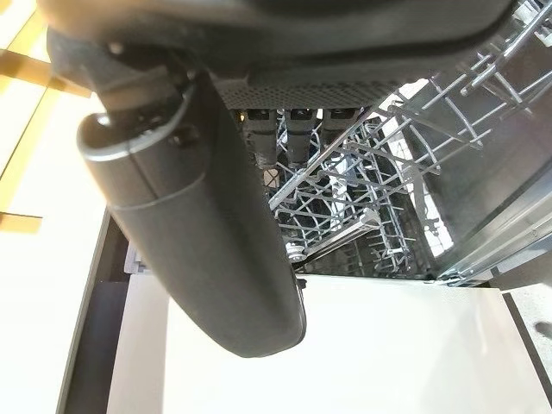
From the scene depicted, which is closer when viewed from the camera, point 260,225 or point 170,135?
point 170,135

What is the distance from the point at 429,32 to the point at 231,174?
0.143ft

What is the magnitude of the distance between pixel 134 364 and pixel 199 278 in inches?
8.03

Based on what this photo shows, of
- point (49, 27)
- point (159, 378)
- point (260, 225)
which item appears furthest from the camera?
point (159, 378)

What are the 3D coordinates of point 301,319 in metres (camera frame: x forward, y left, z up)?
(0.092, -0.009, -0.037)

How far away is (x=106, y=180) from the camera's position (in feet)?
0.151

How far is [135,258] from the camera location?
24.9cm

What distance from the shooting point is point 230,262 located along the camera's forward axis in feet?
0.205

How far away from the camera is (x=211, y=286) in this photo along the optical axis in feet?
0.214

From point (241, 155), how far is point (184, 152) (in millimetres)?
15

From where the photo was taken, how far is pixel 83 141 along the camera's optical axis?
0.044 metres

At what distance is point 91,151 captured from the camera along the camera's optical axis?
4.3 centimetres

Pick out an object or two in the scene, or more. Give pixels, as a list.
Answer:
- plate (345, 345)

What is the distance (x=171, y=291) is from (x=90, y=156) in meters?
0.038

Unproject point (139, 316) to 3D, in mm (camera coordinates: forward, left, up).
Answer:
(229, 119, -88)

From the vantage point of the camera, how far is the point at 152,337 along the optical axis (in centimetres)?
22.7

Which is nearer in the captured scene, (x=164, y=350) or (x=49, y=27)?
(x=49, y=27)

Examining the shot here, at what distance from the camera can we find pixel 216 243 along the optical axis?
0.192 ft
